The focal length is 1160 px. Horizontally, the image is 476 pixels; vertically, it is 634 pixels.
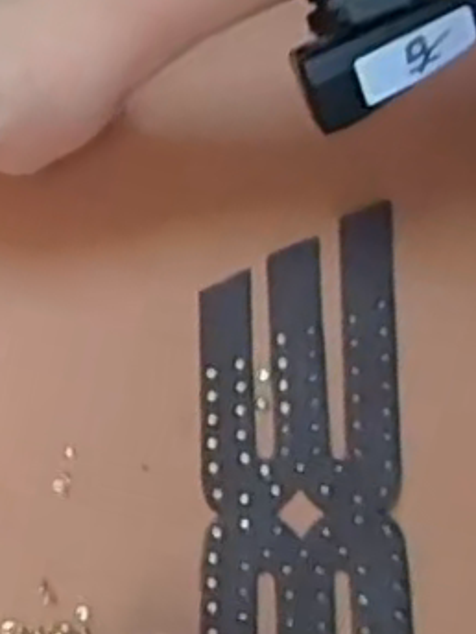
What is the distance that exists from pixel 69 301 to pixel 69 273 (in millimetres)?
12

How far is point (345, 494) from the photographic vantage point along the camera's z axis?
401 millimetres

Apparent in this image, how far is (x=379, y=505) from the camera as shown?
0.40 meters

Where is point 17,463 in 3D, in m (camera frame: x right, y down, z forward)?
(-0.078, 0.052, 0.404)

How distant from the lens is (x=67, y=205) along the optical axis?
1.475ft

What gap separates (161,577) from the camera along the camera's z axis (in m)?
0.39

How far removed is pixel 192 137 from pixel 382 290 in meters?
0.10

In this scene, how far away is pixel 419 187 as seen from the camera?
1.510 ft

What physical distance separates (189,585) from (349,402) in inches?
3.39

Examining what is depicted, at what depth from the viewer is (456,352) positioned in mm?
454

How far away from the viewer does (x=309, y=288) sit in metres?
0.43

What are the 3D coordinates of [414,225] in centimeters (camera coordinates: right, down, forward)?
(6.6, -3.4, 45.9)

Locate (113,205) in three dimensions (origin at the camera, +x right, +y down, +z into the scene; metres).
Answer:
(-0.048, -0.043, 0.451)

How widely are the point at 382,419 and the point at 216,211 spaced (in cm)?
10.3

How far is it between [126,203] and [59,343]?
6.4cm

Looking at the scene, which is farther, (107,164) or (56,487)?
(107,164)

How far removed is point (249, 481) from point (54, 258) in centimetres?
11.5

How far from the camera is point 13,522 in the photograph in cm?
39.5

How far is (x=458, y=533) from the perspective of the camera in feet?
1.42

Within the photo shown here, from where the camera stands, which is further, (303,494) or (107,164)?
(107,164)
